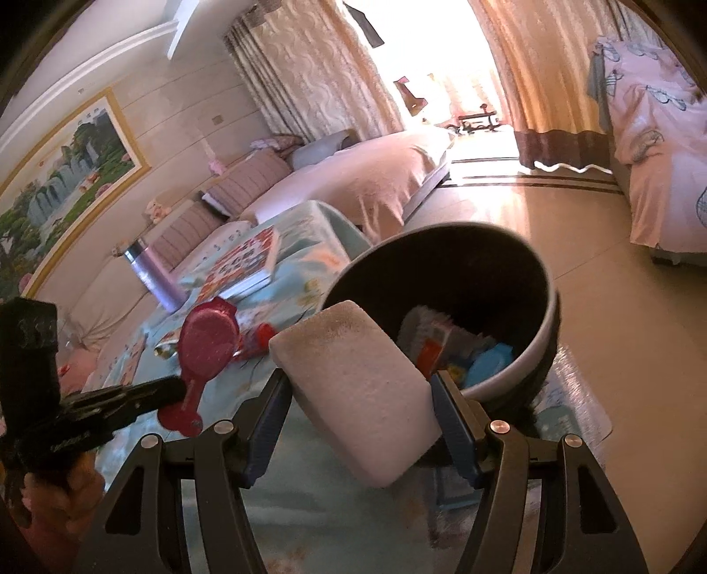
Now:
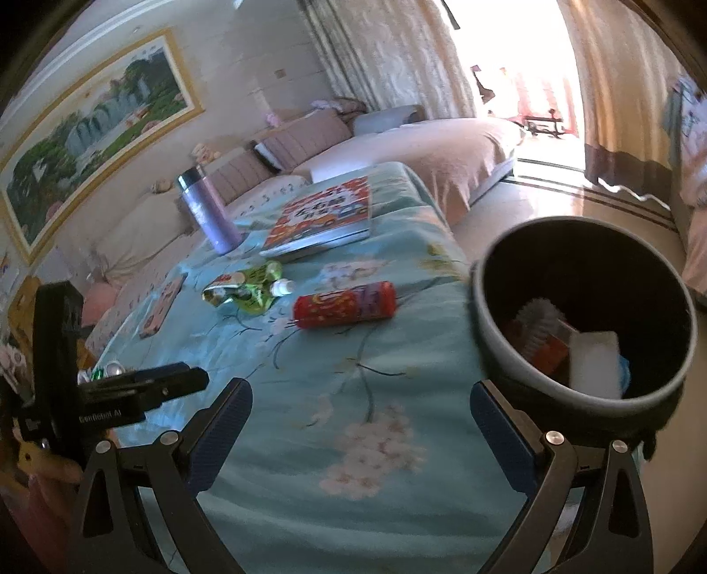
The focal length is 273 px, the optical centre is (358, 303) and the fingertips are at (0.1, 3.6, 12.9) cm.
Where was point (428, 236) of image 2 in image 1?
[309, 274]
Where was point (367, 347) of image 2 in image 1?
[254, 375]
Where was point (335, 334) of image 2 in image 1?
[238, 368]
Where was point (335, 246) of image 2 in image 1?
[246, 295]
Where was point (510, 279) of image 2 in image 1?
[380, 296]
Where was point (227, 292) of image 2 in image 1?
[172, 347]
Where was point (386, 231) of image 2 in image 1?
[281, 276]
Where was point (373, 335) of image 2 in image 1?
[259, 365]
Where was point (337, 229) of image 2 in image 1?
[245, 281]
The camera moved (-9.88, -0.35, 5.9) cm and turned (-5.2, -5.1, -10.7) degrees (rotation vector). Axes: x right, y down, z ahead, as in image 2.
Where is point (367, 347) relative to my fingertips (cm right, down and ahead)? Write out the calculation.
Match in image 1: (254, 375)
Lens distortion: too large to triangulate
Estimated depth ~ 21.1 cm
Right of the camera = (x - centre x) * depth / focal length = (367 - 358) * 21.1 / 273 = 0.7 cm
Down from the camera = (y - centre y) * depth / focal length = (347 - 303) * 21.1 / 273 = 3.4 cm
From the fingertips = (right, down, depth) - fingertips = (0.7, 3.4, 21.1) - (0.1, 3.6, 12.9) = (0.6, -0.2, 8.2) cm
Between the fingers? no
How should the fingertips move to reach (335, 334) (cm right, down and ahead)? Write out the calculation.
Match in image 1: (238, 368)
Lens distortion: too large to triangulate
Estimated depth ~ 23.4 cm
Right of the camera = (x - centre x) * depth / focal length = (335 - 358) * 23.4 / 273 = -2.0 cm
Down from the camera = (y - centre y) * depth / focal length = (334 - 303) * 23.4 / 273 = 2.7 cm
From the fingertips = (right, down, depth) - fingertips = (-2.0, 2.7, 23.4) - (0.1, 3.6, 12.9) = (-2.1, -0.9, 10.5) cm
Between the fingers? no
